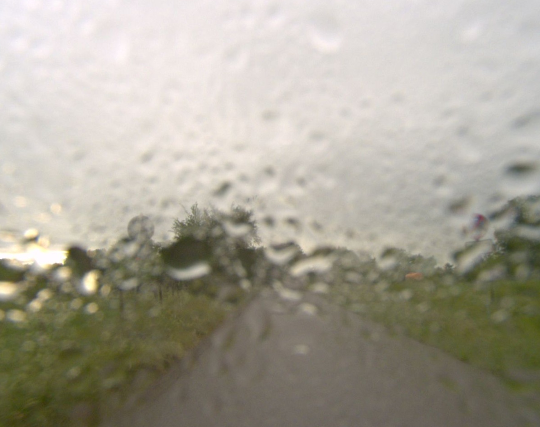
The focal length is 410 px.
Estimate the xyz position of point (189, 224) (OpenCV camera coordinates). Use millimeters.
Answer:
(-6072, 893, 31191)

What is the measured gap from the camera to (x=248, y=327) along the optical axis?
44.5ft

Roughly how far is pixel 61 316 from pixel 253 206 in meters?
22.5

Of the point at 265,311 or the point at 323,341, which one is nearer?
the point at 323,341

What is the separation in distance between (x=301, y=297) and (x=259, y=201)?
32.6 ft

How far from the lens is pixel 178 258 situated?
1283 inches

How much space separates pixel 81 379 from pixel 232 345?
17.8 feet

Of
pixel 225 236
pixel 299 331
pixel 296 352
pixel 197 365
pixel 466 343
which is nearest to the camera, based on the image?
pixel 466 343

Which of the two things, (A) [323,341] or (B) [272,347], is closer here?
(B) [272,347]

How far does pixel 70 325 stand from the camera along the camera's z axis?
40.1ft

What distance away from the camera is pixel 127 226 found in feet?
29.3

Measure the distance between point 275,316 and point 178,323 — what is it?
22.5 feet

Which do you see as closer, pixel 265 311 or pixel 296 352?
pixel 296 352

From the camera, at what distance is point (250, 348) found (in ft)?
30.9

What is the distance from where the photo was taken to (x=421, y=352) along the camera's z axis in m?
8.53

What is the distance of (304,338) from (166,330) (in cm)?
363

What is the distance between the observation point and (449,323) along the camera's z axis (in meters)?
10.2

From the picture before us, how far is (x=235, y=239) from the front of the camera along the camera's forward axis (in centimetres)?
3014

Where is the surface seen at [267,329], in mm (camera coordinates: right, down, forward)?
(-81, 3708, 12834)

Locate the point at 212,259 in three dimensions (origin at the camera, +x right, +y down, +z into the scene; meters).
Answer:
(-3.61, 2.91, 25.71)

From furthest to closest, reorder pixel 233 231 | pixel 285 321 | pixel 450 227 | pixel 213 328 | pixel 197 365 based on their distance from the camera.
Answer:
pixel 233 231, pixel 285 321, pixel 213 328, pixel 450 227, pixel 197 365

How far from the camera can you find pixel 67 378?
5064 millimetres

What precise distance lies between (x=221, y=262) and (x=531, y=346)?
67.9ft
